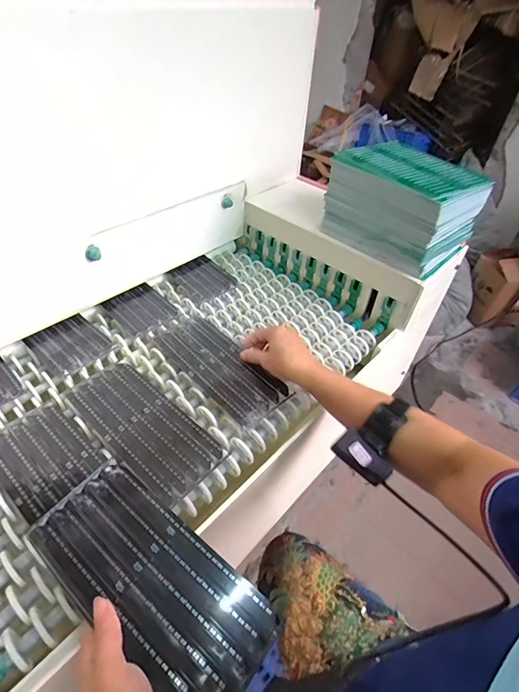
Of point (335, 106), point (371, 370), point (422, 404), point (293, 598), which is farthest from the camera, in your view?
point (335, 106)

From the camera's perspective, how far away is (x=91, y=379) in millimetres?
555

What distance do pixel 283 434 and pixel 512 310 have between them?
74.50 inches

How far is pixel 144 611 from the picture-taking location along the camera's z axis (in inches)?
12.69

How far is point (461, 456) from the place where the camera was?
1.370ft

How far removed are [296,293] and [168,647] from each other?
589 mm

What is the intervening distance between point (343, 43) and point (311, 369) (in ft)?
8.35

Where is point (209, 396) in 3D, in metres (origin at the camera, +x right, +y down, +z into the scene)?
(-0.073, 0.073, 0.546)

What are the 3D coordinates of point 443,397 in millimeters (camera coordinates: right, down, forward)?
(867, 241, 1785)

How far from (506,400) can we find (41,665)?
1859 mm

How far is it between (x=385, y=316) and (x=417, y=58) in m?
2.18

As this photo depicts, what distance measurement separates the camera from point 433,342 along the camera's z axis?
2.04 m

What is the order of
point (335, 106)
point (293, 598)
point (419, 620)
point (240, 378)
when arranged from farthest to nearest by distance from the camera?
point (335, 106) > point (419, 620) > point (293, 598) > point (240, 378)

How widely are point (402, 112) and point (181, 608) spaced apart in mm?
2559

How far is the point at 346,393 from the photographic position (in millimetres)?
493

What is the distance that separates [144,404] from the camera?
0.53m

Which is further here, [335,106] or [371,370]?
[335,106]

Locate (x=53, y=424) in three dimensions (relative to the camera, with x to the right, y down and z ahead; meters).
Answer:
(-0.269, 0.102, 0.494)

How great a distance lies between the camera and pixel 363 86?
2.32m

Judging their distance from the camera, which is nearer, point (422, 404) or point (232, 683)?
point (232, 683)

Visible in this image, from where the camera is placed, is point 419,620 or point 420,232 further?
point 419,620

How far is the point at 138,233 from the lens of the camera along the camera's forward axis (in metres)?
0.72

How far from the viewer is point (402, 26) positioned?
6.754ft
